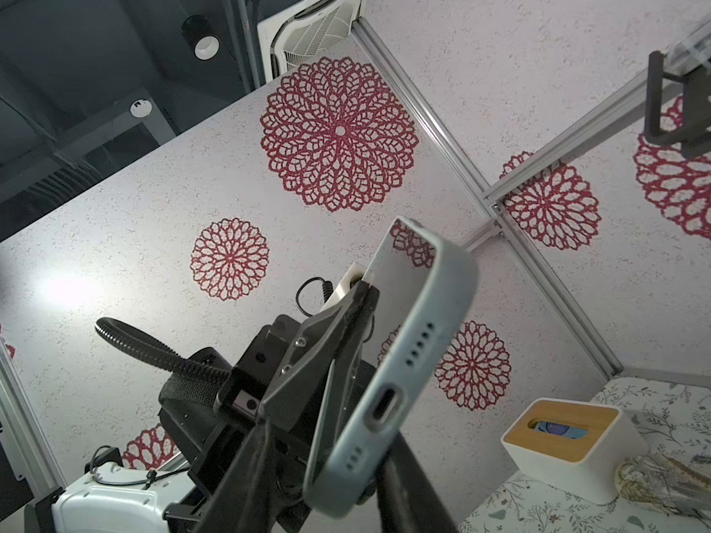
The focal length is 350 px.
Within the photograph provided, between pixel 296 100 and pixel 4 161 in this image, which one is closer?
pixel 296 100

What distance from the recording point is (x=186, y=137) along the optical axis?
767 millimetres

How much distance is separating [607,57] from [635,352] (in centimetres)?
53.1

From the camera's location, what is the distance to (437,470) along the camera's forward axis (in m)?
0.74

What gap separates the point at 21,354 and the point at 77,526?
501 millimetres

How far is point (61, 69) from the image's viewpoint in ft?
7.18

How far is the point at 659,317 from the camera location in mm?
651

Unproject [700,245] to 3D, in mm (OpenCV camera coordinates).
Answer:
(482, -29, 531)

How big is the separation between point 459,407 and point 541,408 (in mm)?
151

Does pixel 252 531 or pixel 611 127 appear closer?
pixel 252 531

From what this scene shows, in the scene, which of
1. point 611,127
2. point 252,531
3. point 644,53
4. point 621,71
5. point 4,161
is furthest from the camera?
point 4,161

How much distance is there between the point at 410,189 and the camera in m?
0.82

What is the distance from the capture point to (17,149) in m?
2.12

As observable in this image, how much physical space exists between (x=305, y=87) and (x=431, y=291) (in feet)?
2.87

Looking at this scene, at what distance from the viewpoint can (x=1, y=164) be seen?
2.13 metres

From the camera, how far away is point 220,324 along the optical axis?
71.4cm

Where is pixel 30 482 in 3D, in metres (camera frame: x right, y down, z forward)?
(-0.591, 0.367, 0.604)
